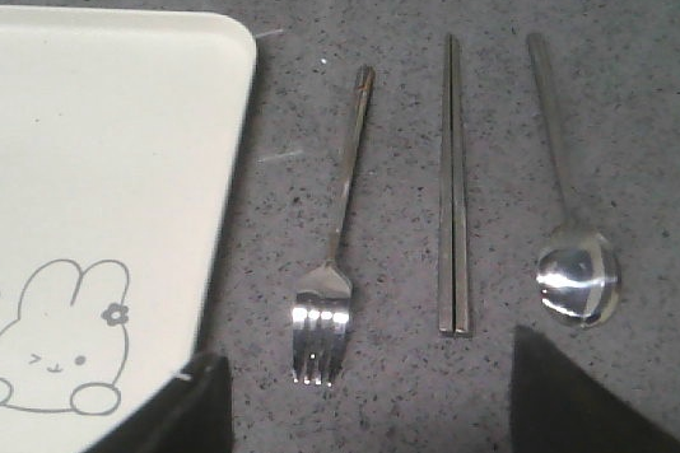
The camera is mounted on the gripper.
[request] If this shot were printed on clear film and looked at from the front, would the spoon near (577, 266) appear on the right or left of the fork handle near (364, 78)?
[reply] Right.
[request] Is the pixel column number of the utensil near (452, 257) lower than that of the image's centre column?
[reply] No.
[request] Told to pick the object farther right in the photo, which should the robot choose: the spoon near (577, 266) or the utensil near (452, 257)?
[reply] The spoon.
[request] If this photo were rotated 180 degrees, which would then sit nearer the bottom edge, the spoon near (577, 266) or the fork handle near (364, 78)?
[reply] The fork handle.
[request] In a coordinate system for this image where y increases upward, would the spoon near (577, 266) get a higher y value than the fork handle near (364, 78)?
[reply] No.
